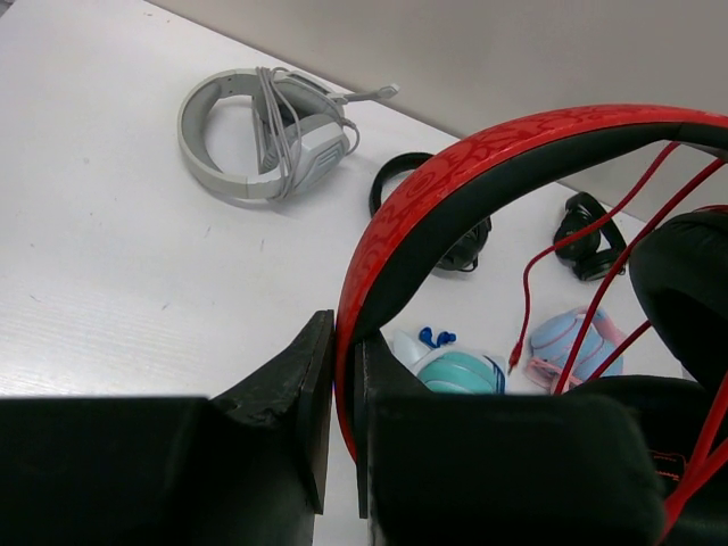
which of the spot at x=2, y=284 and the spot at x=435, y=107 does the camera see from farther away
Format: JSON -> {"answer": "spot at x=435, y=107"}
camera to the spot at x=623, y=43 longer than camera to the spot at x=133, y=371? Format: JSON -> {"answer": true}
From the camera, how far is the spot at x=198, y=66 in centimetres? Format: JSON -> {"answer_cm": 60.9}
